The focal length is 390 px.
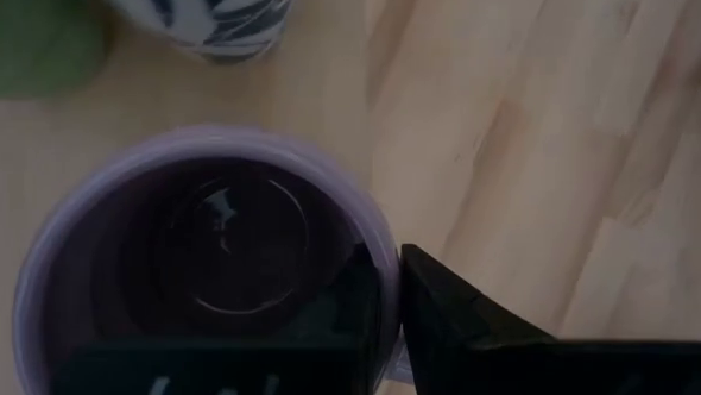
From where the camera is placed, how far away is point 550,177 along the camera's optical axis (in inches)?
14.49

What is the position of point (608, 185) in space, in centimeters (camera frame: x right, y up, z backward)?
(25.7, 1.2, -37.4)

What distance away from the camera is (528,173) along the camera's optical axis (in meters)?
0.37

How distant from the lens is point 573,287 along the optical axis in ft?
1.22

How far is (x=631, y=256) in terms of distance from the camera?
37.6cm

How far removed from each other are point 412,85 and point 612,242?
0.826 feet

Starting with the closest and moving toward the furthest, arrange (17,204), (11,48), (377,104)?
(11,48), (17,204), (377,104)

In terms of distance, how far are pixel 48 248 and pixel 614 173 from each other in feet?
1.44

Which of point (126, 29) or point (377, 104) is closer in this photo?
point (126, 29)

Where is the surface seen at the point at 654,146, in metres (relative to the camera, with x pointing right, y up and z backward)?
(0.306, 0.051, -0.378)

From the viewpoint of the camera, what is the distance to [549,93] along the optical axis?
14.48 inches

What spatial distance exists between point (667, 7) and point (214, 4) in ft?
1.52

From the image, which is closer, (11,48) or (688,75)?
(11,48)

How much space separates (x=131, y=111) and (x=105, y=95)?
0.01m

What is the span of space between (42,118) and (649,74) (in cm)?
49.5

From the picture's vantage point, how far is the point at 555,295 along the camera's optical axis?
36.9 cm

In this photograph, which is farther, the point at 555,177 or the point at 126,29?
the point at 555,177

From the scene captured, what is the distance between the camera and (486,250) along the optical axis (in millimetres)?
362

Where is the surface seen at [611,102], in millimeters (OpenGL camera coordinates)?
(259, 94, -373)

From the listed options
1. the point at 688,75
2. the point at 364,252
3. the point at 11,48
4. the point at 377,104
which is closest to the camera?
the point at 364,252

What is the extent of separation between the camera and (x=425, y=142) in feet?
1.17

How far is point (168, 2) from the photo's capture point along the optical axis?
113 mm

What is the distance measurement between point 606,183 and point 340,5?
1.058 ft
